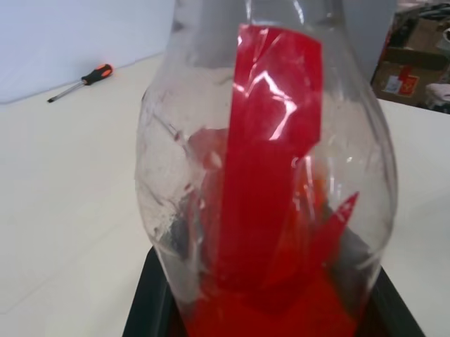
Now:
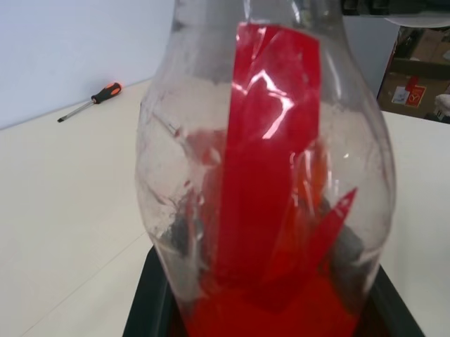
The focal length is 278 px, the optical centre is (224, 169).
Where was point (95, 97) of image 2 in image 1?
[86, 79]
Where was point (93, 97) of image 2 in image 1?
[83, 79]
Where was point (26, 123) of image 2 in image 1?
[14, 104]
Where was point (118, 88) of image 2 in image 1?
[109, 69]
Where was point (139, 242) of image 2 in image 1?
[129, 219]
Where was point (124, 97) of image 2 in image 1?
[115, 79]
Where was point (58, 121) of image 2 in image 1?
[48, 101]
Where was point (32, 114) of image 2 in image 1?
[21, 94]
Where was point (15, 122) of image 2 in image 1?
[3, 102]
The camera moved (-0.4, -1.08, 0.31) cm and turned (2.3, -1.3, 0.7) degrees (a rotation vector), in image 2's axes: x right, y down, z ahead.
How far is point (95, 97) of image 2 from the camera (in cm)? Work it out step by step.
Match in image 1: (86, 79)
Lens distortion: small
With the camera's turn undone = (86, 79) rotated by (-2.3, 1.3, -0.7) degrees = (94, 94)
Parallax in y = 94 − 97 = -3 px, too small to triangulate
Depth by eye ≈ 61.7 cm
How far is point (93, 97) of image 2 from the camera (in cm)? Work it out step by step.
Match in image 1: (83, 79)
Lens distortion: small
With the camera's turn undone = (83, 79) rotated by (-2.3, 1.3, -0.7) degrees = (91, 94)
Parallax in y = 94 − 97 = -3 px, too small to triangulate
Depth by eye ≈ 61.7 cm
